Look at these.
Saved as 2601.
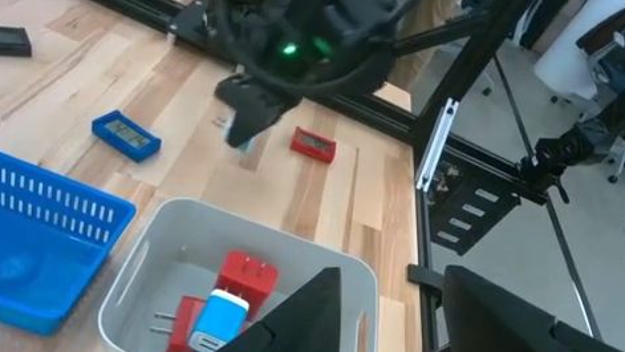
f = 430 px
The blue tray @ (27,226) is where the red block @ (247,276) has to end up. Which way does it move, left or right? Left.
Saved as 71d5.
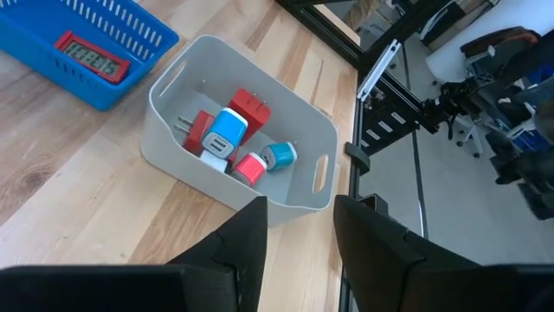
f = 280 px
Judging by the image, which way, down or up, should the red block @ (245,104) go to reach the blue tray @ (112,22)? Up.
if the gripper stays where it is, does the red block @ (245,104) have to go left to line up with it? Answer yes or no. No.
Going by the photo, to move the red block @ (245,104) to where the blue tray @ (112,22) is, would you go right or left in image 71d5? Left.
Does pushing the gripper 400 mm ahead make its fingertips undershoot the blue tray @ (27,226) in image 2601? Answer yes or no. No.
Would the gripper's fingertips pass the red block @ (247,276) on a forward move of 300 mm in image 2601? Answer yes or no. Yes.
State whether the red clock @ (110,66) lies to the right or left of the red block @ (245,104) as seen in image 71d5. Left.
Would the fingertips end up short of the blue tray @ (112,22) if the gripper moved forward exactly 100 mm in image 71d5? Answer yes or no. Yes.
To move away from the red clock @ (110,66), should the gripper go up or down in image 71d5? Down.
